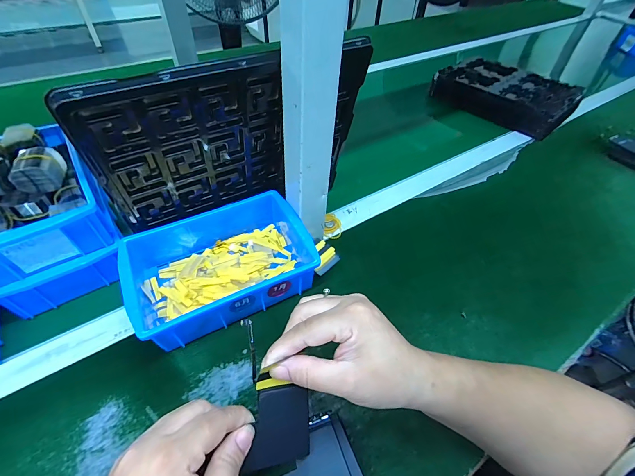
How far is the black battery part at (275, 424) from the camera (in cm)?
22.5
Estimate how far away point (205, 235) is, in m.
0.345
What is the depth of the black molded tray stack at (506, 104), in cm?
73.9
